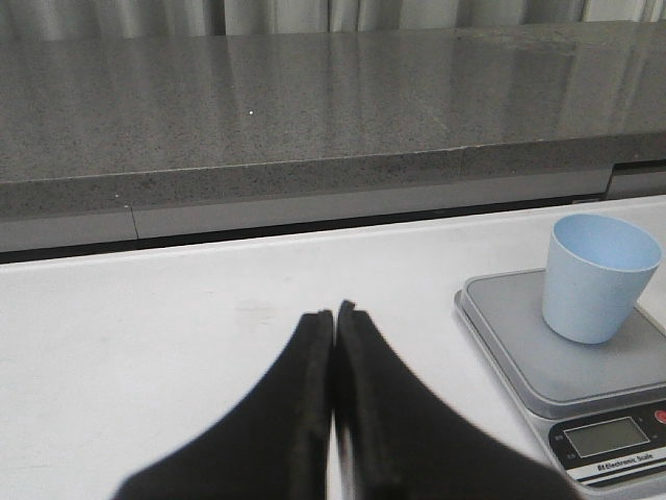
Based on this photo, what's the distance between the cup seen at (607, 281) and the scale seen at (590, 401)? Just about 3.4 inches.
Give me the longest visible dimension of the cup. Around 3.9 inches, longest side.
